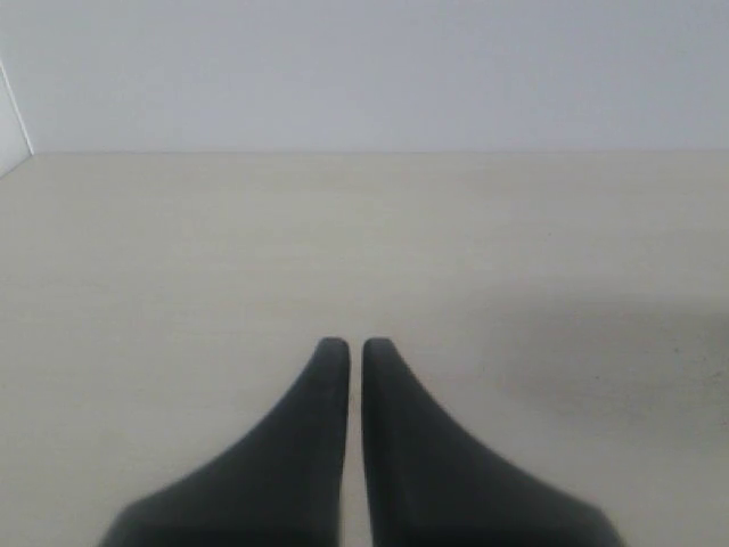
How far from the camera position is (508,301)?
43.6 centimetres

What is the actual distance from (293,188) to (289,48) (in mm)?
155

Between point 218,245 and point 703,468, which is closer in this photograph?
point 703,468

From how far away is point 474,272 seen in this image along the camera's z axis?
469mm

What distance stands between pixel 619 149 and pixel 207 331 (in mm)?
519

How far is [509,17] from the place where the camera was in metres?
0.59

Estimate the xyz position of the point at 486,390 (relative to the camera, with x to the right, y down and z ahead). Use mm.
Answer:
(80, 91, 361)

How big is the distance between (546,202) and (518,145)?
12.8cm

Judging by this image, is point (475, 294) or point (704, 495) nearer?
point (704, 495)

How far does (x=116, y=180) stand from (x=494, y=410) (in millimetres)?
501

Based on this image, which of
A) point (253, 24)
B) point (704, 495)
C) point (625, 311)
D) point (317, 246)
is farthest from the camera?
point (253, 24)

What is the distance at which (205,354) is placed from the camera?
39.8cm

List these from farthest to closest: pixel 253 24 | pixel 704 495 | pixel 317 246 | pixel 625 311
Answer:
pixel 253 24
pixel 317 246
pixel 625 311
pixel 704 495

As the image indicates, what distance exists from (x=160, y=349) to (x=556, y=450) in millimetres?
273

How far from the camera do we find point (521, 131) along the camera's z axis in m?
0.66

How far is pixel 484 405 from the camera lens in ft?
1.15

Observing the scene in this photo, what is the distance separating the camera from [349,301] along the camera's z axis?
44.2 centimetres

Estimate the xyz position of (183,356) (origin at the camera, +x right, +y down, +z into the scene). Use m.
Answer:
(-0.126, 0.076, 0.398)

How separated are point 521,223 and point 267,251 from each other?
9.47 inches

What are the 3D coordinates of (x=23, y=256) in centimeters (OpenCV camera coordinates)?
(-30.9, 0.8, 51.7)

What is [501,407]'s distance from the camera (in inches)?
13.76

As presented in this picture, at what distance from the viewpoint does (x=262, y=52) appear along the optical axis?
0.62m
